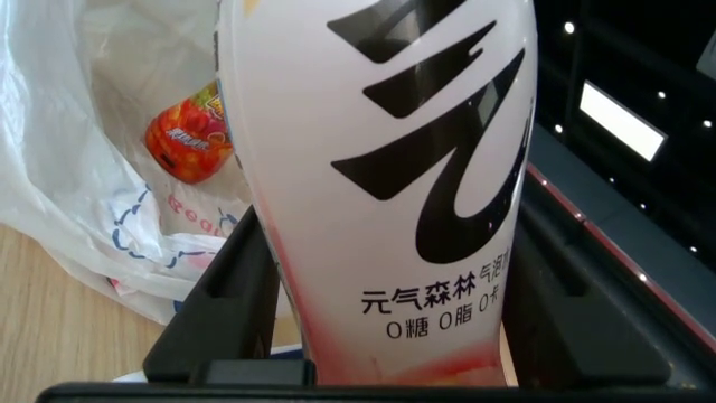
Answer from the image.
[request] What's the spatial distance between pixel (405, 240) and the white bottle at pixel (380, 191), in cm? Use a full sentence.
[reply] The segment joining pixel (405, 240) and the white bottle at pixel (380, 191) has a length of 1.1 centimetres.
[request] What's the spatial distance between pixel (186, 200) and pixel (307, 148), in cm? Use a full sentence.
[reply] The segment joining pixel (186, 200) and pixel (307, 148) has a length of 27.5 centimetres.
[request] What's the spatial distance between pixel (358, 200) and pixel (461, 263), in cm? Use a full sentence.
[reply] The segment joining pixel (358, 200) and pixel (461, 263) has a length of 2.6 centimetres.
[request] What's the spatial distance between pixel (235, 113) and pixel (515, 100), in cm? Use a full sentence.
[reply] The segment joining pixel (235, 113) and pixel (515, 100) has a length of 4.8 centimetres.
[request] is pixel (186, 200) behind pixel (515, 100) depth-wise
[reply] Yes
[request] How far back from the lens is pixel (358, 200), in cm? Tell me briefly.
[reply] The distance between the lens and pixel (358, 200) is 6.4 centimetres.
